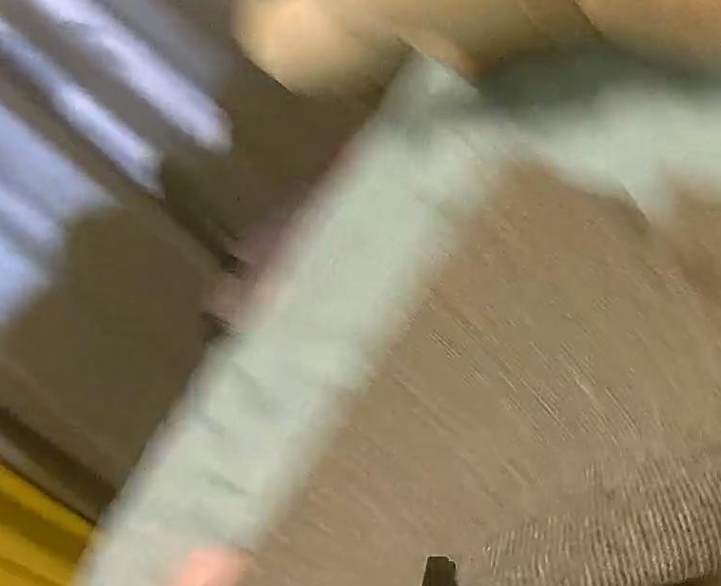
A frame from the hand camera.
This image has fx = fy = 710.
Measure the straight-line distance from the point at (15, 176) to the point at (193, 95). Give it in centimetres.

31.3

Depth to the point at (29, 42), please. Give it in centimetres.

99.4

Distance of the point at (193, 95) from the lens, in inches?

44.0

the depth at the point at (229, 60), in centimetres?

113.0

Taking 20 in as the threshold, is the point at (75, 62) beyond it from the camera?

yep

